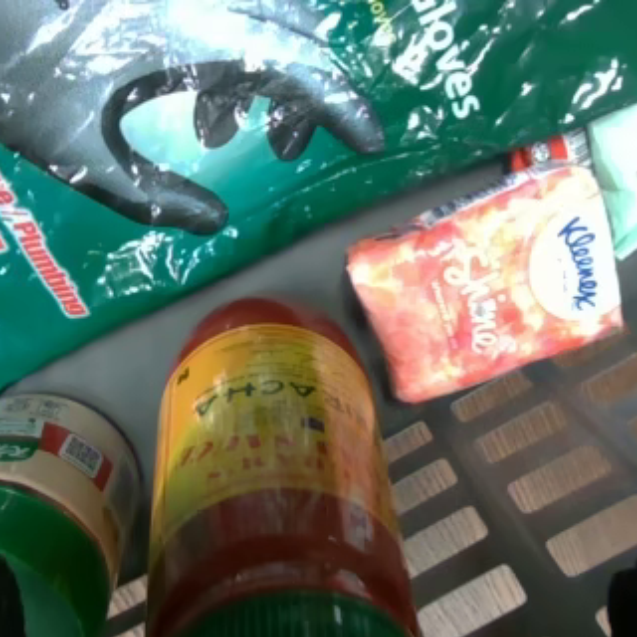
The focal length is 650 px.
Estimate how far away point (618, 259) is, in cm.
20.8
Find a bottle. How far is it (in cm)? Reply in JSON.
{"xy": [281, 616], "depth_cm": 9.4}
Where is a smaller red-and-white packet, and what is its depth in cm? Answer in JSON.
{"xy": [490, 291], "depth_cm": 20.0}
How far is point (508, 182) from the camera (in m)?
0.196
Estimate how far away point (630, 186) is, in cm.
19.1
